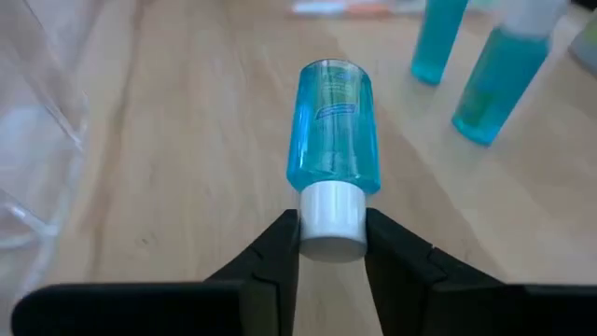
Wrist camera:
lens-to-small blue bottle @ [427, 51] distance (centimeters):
23.0
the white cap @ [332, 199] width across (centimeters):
1.9
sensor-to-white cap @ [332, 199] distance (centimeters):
9.3
